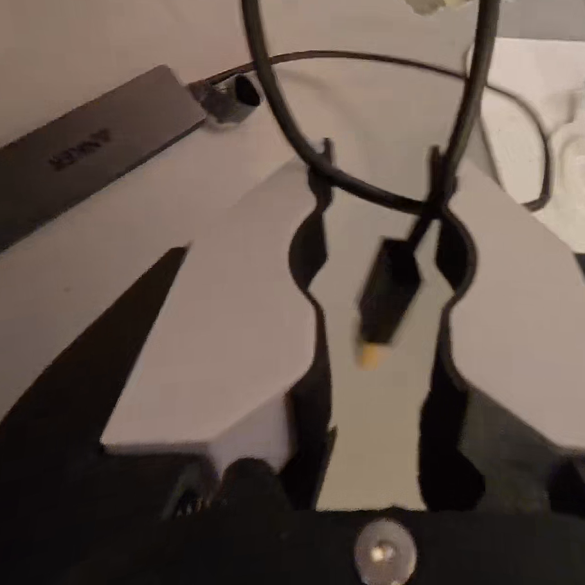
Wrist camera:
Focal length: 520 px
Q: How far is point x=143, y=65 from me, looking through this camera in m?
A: 0.243 m
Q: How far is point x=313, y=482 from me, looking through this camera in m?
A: 0.257 m
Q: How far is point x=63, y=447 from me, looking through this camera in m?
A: 0.073 m
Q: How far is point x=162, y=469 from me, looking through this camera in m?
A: 0.069 m
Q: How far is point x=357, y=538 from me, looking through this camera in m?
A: 0.056 m
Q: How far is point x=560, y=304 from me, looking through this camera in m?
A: 0.078 m
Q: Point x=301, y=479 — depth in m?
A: 0.256 m
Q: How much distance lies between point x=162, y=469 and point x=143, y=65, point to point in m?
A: 0.223 m
